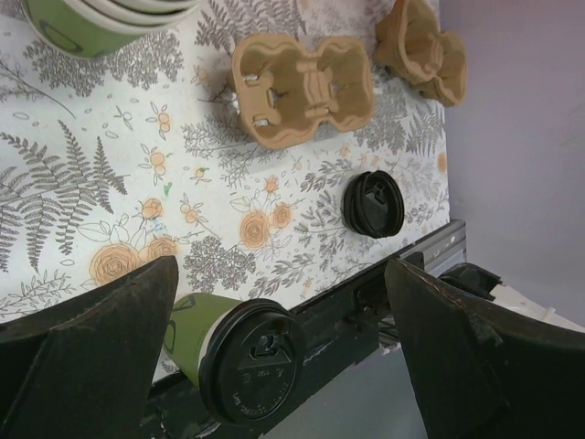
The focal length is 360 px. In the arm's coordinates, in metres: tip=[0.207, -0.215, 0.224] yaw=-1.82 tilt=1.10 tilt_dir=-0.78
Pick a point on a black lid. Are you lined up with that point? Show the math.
Black lid: at (252, 361)
Spot straight below the gripper: (111, 243)
Gap right in the image ≈ 0.055 m
Gap up in the image ≈ -0.078 m
Image right, in the arm's axes = (cos(yaw), sin(yaw)) = (cos(-1.82), sin(-1.82)) = (-0.247, -0.969)
Image up, in the arm's axes = (-sin(yaw), cos(yaw)) = (0.969, -0.247)
Move = gap right × image right + gap up × image up = 0.055 × (-0.247, -0.969) + (-0.078) × (0.969, -0.247) = (-0.089, -0.034) m
Goal = tip + move = (0.207, -0.215) + (-0.089, -0.034) = (0.118, -0.249) m
Distance to move = √((-0.089)² + (-0.034)²) = 0.095 m
Lined up (within 0.02 m)? 0.095 ≥ 0.02, so no
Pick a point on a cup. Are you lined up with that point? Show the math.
Cup: at (71, 26)
Spot straight below the gripper: (111, 243)
Gap right in the image ≈ -0.049 m
Gap up in the image ≈ 0.131 m
Image right, in the arm's axes = (cos(yaw), sin(yaw)) = (cos(-1.82), sin(-1.82)) = (-0.247, -0.969)
Image up, in the arm's axes = (-sin(yaw), cos(yaw)) = (0.969, -0.247)
Move = gap right × image right + gap up × image up = -0.049 × (-0.247, -0.969) + 0.131 × (0.969, -0.247) = (0.139, 0.015) m
Goal = tip + move = (0.207, -0.215) + (0.139, 0.015) = (0.346, -0.200) m
Distance to move = √(0.139² + 0.015²) = 0.140 m
Lined up (within 0.02 m)? 0.140 ≥ 0.02, so no
